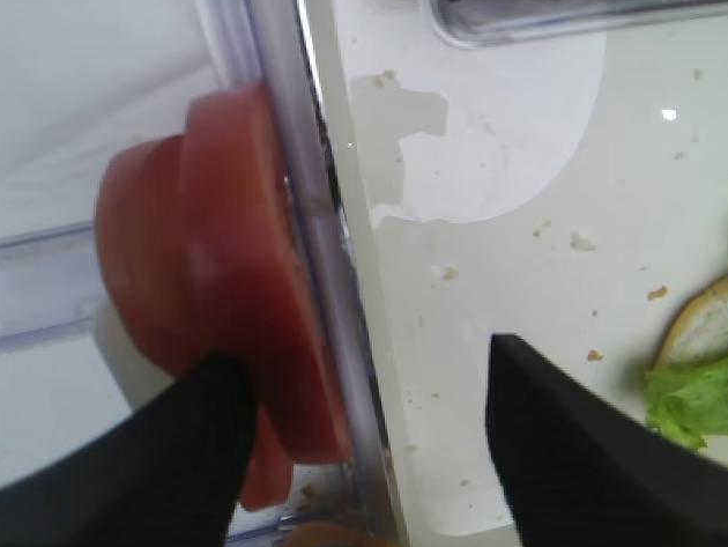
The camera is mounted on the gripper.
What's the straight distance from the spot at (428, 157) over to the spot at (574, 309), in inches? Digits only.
3.1
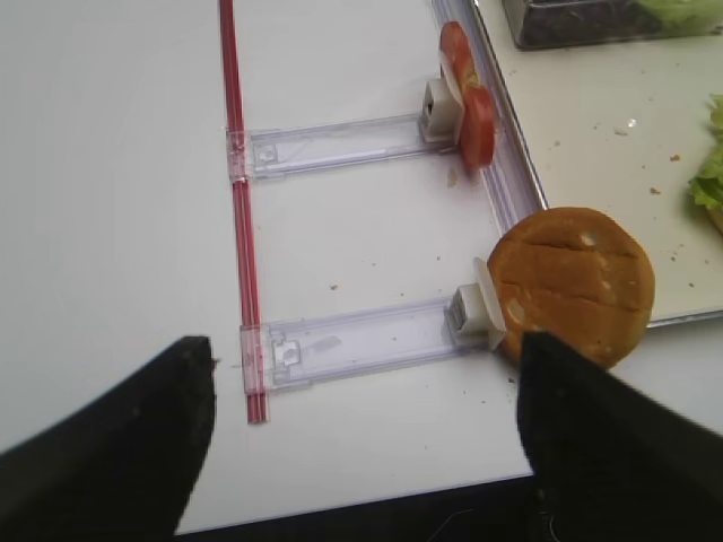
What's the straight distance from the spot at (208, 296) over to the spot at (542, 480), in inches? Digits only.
10.3
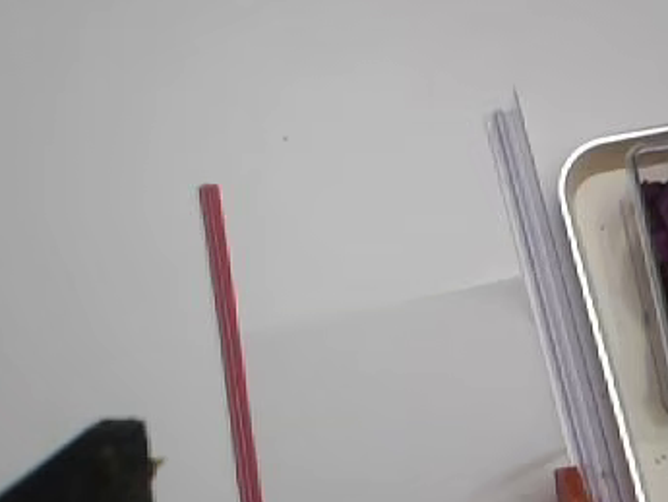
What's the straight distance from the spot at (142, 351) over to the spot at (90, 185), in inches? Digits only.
3.9
